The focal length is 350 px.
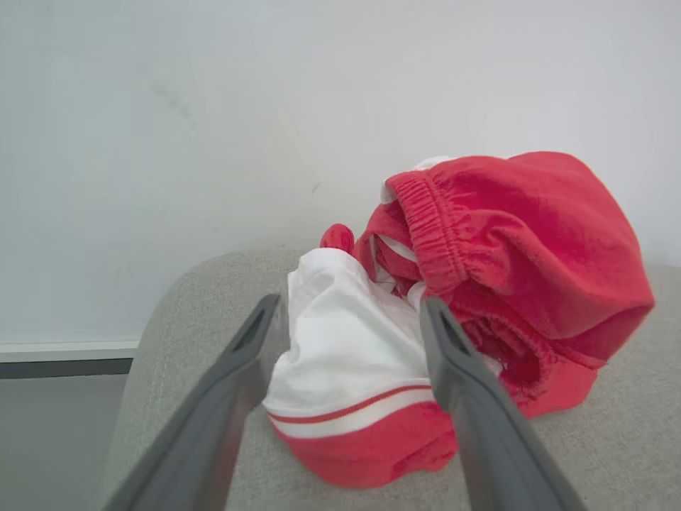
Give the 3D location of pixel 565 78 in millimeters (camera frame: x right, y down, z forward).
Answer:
(282, -224, 428)

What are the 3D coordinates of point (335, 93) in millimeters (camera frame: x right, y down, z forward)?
(-6, -179, 395)

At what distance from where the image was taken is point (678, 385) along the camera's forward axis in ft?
0.73

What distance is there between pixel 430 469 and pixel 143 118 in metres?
0.41

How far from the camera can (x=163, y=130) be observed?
0.38 metres

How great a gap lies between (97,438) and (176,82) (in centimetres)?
48.5

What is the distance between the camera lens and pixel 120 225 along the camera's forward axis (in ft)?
1.41

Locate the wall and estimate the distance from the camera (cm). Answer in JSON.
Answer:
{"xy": [187, 143], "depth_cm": 39.5}

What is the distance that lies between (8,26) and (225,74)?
18.8 centimetres

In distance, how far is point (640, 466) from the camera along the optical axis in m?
0.17

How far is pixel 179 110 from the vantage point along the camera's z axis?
14.76 inches

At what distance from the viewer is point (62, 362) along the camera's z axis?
1.711 feet

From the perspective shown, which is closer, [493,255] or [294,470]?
[493,255]

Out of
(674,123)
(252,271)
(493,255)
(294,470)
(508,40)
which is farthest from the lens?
(674,123)

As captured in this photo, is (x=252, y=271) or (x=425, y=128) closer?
(x=252, y=271)

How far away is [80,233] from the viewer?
16.73 inches

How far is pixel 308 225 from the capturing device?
479 millimetres

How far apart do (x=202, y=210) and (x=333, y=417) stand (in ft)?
1.21
